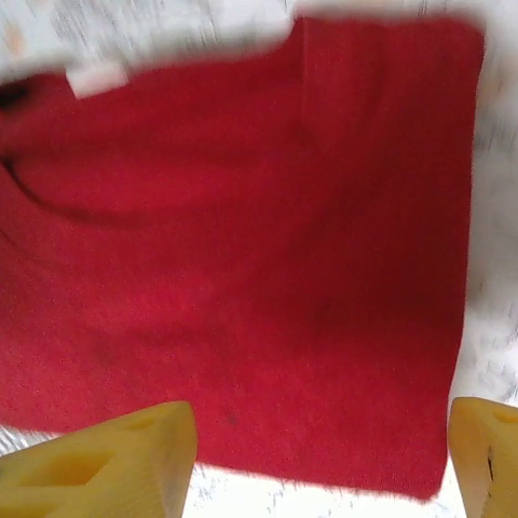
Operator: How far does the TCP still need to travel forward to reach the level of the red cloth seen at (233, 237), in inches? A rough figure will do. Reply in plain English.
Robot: To be level with the red cloth seen at (233, 237), the gripper must still advance 3 inches.
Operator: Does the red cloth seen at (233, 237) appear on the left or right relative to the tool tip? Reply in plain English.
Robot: Relative to the gripper, the red cloth seen at (233, 237) is on the left.
